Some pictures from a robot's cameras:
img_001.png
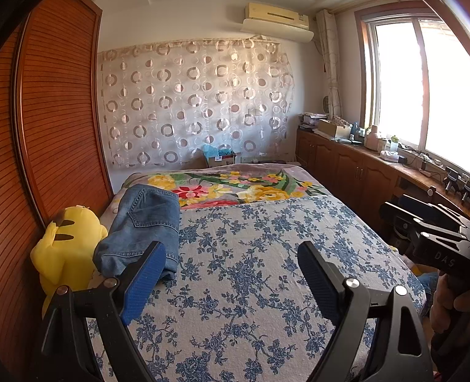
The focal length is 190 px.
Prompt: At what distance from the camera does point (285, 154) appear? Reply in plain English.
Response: Seen from the camera, point (285, 154) lies at a depth of 2.3 m.

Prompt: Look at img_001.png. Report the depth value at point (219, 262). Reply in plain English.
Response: The z-distance from the camera to point (219, 262) is 0.3 m.

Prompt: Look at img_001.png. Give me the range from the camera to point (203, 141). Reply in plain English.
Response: Measured from the camera, point (203, 141) is 2.1 m away.

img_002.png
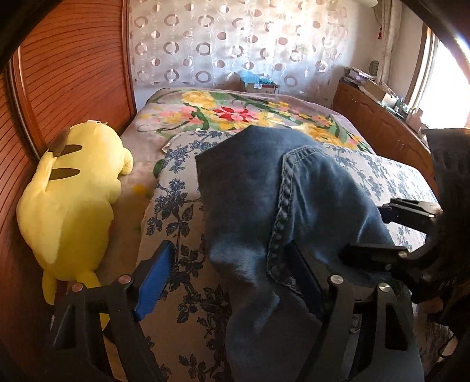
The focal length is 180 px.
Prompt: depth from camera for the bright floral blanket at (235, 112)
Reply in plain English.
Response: Relative to the camera, the bright floral blanket at (235, 112) sits at a depth of 0.9 m.

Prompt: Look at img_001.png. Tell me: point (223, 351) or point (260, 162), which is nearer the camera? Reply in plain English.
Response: Out of point (223, 351) and point (260, 162), closest to the camera is point (223, 351).

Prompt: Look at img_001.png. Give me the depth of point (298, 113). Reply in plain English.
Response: Measured from the camera, point (298, 113) is 2.1 m away.

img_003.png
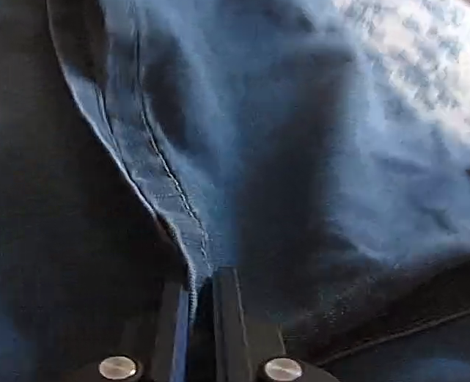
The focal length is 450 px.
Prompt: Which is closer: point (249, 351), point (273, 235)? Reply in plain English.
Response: Depth-wise, of point (249, 351) and point (273, 235), the nearer is point (249, 351).

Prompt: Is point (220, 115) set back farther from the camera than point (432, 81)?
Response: no

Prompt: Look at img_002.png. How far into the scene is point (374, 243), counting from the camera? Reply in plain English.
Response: The distance from the camera to point (374, 243) is 0.1 m.

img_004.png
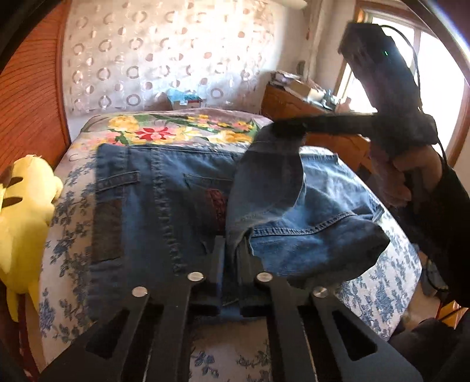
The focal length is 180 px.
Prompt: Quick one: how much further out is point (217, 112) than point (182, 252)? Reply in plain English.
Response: The depth gap between point (182, 252) and the farther point (217, 112) is 1.1 m.

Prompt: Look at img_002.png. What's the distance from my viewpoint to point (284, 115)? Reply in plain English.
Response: Looking through the camera, point (284, 115) is about 0.9 m away.

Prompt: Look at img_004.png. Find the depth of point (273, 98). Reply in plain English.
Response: From the look of it, point (273, 98) is 1.9 m from the camera.

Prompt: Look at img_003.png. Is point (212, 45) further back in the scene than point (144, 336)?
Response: yes

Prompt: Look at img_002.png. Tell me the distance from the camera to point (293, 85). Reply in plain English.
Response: The estimated depth of point (293, 85) from the camera is 1.6 m.

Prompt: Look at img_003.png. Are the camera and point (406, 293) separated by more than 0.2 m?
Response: no

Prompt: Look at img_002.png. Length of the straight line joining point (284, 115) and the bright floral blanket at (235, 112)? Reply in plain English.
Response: The straight-line distance between point (284, 115) and the bright floral blanket at (235, 112) is 0.3 m.

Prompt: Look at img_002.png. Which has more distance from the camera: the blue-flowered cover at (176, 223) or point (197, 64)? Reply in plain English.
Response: Between point (197, 64) and the blue-flowered cover at (176, 223), the greater distance from the camera belongs to point (197, 64).

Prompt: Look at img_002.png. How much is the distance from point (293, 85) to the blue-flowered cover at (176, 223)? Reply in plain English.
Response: The vector from point (293, 85) to the blue-flowered cover at (176, 223) has a length of 2.0 m.

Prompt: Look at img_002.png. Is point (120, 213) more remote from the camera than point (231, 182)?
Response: yes

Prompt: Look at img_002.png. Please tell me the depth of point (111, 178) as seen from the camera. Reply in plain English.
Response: The distance from the camera to point (111, 178) is 0.4 m.

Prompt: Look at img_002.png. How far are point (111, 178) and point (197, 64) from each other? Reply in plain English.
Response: Going straight from point (111, 178) to point (197, 64) covers 1.6 m.

